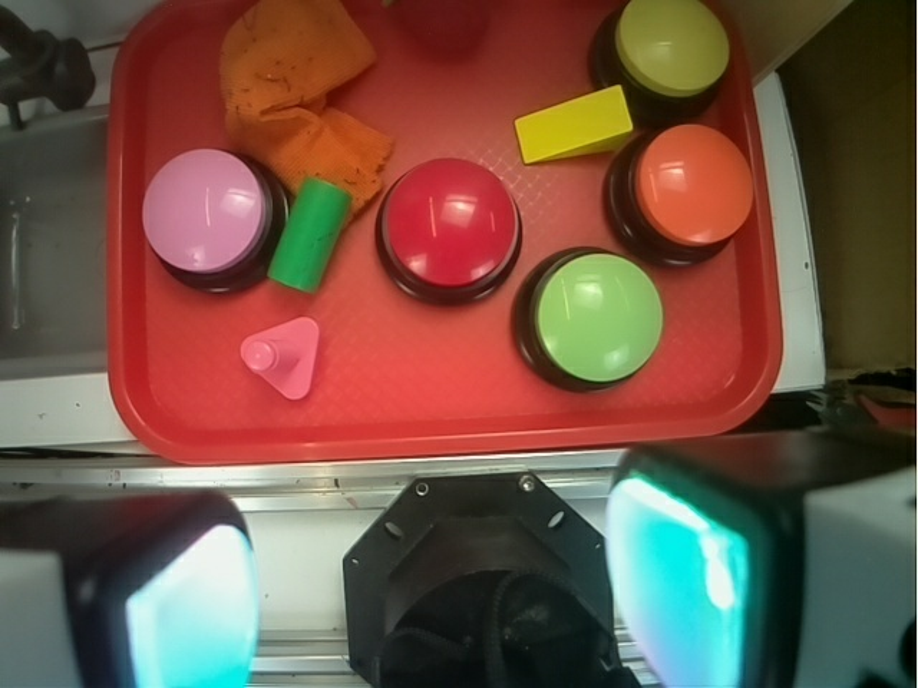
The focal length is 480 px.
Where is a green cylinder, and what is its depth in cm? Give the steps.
Location: (310, 232)
Edges: (288, 287), (332, 184)
Size in pixels = sqrt((332 - 288)^2 + (287 - 184)^2) = 112 px
Real size: about 6.3 cm
Depth = focal length * real size / size in pixels = 480 * 6.3 / 112 = 27.0 cm
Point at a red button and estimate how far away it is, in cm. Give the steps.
Location: (449, 227)
Edges: (448, 158), (448, 303)
Size in pixels = 303 - 158 = 145 px
Real size: about 8.3 cm
Depth = focal length * real size / size in pixels = 480 * 8.3 / 145 = 27.5 cm
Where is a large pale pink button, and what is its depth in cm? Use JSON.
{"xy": [210, 215], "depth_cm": 26.0}
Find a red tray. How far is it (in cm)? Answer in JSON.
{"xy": [432, 407], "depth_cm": 29.4}
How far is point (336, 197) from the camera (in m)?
0.27
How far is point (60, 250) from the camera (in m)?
0.30
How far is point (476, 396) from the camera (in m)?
0.29
